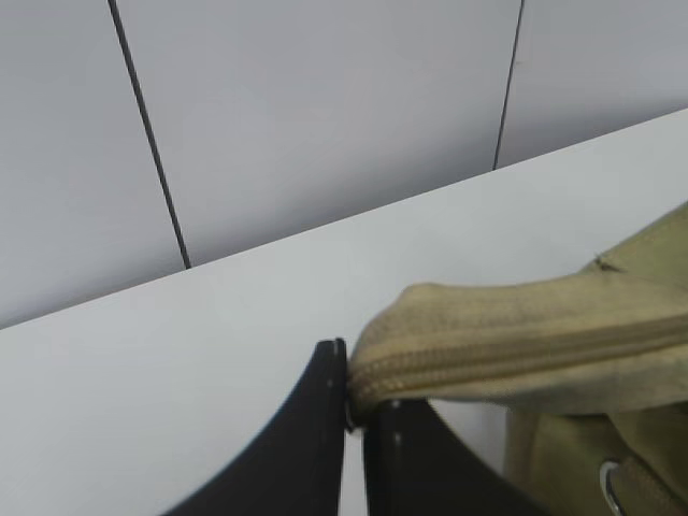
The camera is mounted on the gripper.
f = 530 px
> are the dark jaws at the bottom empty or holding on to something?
they look to be holding something
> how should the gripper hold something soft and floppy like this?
pinch it gently, avoid snagging
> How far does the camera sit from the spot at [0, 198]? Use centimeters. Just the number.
41
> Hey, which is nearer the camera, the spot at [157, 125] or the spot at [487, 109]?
spot at [157, 125]
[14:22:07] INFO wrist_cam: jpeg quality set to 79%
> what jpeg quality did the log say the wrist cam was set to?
the wrist cam's jpeg quality was set to 79%.
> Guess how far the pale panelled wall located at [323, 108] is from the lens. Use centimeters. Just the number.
48
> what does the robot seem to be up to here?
picking up or moving some fabric
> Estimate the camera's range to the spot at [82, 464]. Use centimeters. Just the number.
32
